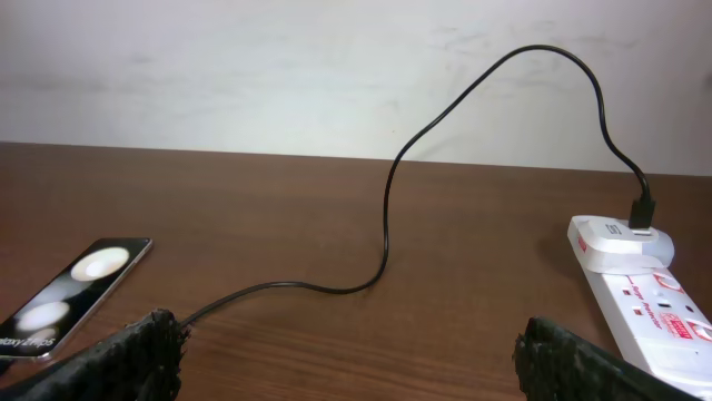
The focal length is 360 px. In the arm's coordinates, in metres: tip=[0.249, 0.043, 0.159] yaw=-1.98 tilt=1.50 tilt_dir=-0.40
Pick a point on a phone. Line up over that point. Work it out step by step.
Phone: at (38, 328)
Going straight down, the gripper lands: below the picture
Gap right in the picture ≈ -0.290 m
Gap up in the picture ≈ 0.156 m
Picture right, in the arm's axes = (cos(yaw), sin(yaw)) = (cos(-1.98), sin(-1.98)) = (-0.398, -0.917)
Picture up, in the arm's axes = (-sin(yaw), cos(yaw)) = (0.917, -0.398)
Move = gap right × picture right + gap up × picture up = -0.290 × (-0.398, -0.917) + 0.156 × (0.917, -0.398) = (0.258, 0.204) m
Goal = tip + move = (0.249, 0.043) + (0.258, 0.204) = (0.507, 0.247) m
Length of the move = √(0.258² + 0.204²) = 0.329 m
Lined up to begin with (within 0.02 m)? 0.329 ≥ 0.02, so no
